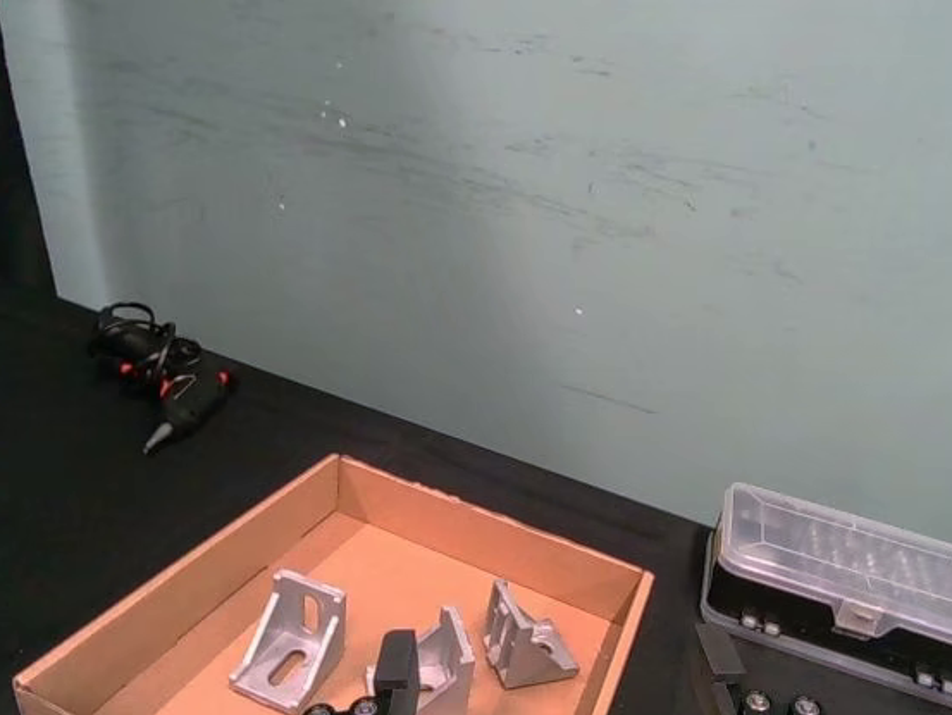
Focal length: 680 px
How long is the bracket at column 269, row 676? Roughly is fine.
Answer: Around 6 cm long.
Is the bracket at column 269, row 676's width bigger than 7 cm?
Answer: no
